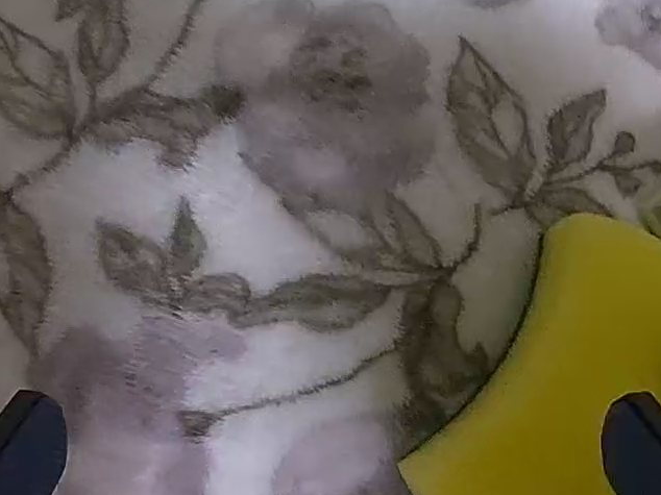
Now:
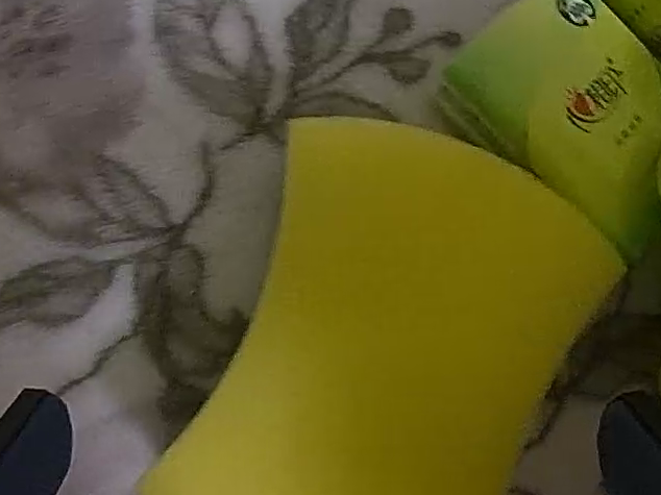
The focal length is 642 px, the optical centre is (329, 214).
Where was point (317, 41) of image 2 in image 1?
[570, 143]
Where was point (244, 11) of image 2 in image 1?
[518, 104]
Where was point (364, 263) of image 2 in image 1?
[617, 330]
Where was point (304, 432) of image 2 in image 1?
[557, 448]
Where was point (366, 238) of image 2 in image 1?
[621, 313]
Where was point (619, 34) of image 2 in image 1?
out of view
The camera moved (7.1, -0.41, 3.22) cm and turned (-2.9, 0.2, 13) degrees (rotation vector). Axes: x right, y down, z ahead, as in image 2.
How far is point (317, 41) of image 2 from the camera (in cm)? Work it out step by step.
Same point in image 1: (570, 143)
Lens distortion: too large to triangulate
Depth by eye ~ 16.1 cm
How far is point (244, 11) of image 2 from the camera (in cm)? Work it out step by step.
Same point in image 1: (518, 104)
Lens distortion: too large to triangulate
Depth by eye ~ 16.1 cm
